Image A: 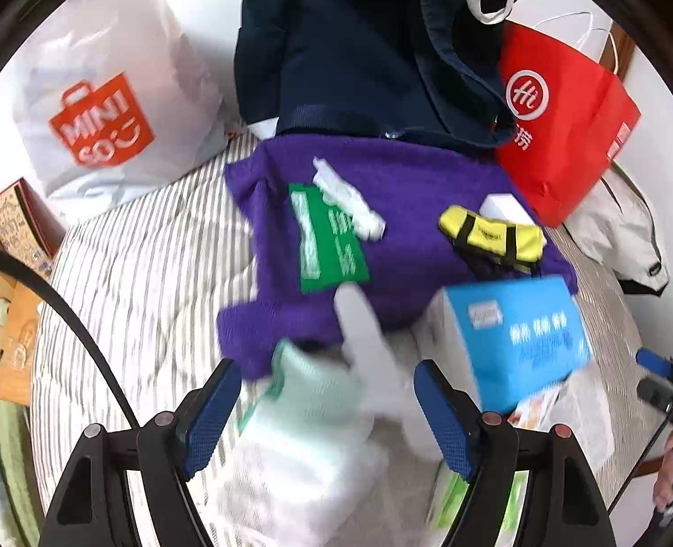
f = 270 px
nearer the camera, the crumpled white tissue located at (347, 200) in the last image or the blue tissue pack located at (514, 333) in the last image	blue tissue pack
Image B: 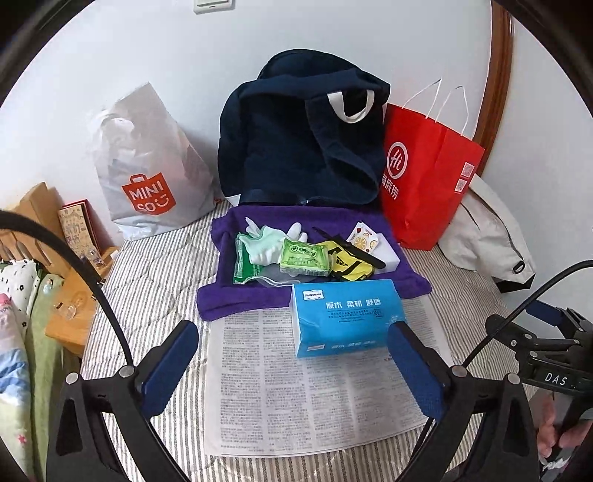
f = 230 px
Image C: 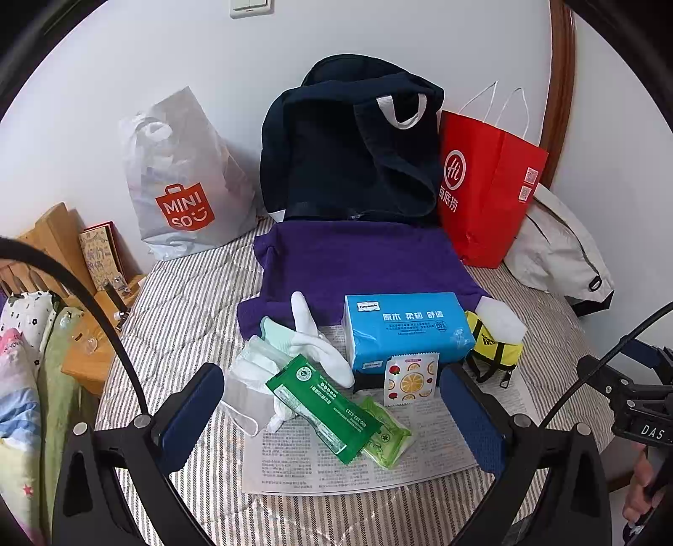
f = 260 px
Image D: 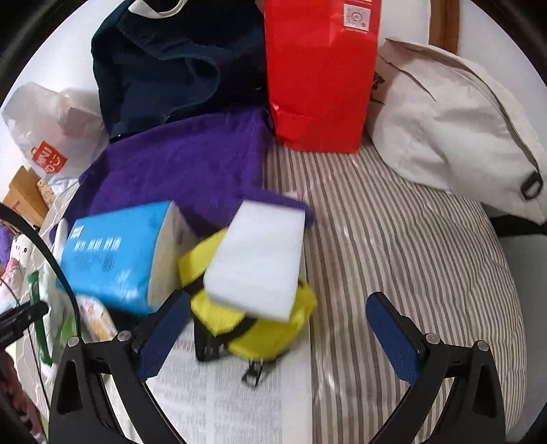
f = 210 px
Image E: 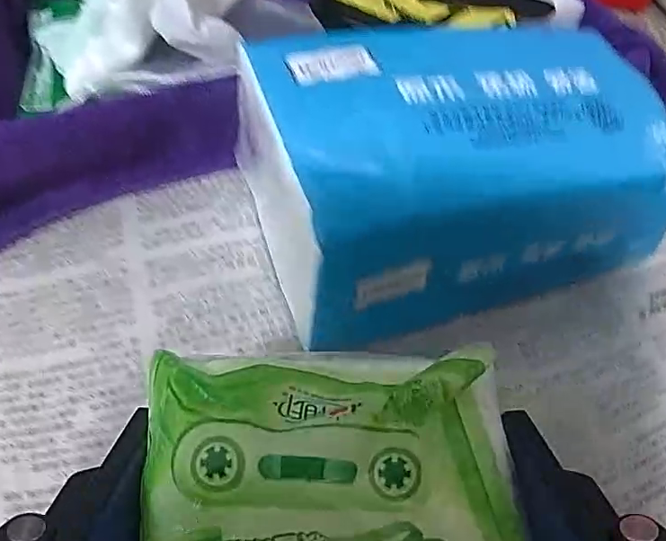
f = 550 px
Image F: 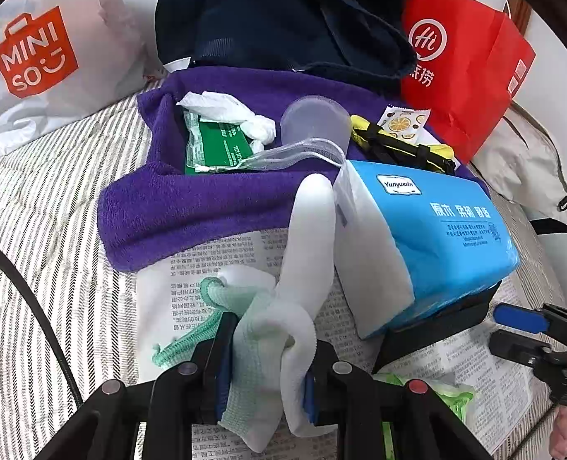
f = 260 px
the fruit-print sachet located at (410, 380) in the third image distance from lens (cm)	27.3
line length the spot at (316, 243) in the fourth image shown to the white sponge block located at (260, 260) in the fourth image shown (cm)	7.9
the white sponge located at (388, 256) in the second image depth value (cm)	39.1
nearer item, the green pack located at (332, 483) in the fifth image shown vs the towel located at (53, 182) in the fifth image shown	green pack
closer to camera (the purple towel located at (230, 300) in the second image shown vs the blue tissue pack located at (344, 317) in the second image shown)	blue tissue pack
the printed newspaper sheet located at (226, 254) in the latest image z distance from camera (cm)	14.9
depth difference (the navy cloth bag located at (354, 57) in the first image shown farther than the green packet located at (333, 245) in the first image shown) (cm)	4.0
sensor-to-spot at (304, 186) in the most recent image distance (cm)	10.8
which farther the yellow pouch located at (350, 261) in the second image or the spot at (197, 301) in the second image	yellow pouch located at (350, 261) in the second image
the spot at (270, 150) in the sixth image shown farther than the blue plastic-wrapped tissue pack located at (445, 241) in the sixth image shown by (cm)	5.7
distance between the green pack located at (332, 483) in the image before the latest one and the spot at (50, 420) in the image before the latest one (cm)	10.3
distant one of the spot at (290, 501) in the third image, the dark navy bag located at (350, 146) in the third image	dark navy bag located at (350, 146) in the third image
